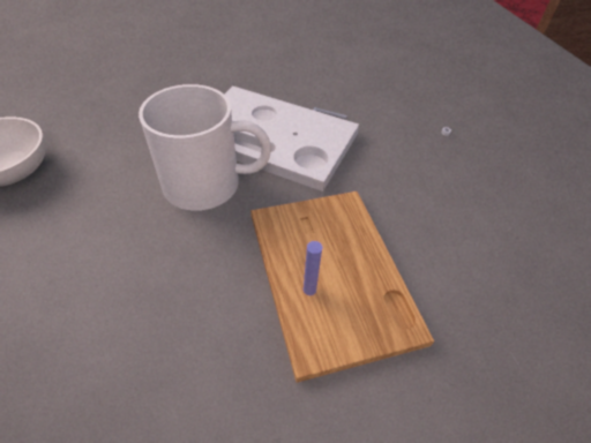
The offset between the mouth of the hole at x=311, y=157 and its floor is 0.013 m.
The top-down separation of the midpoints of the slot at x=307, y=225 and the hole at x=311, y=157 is 0.094 m.
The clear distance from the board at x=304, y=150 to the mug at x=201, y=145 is 0.007 m.
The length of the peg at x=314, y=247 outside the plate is 0.062 m.
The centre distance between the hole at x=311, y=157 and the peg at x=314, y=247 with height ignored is 0.166 m.
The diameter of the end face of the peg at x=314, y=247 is 0.012 m.
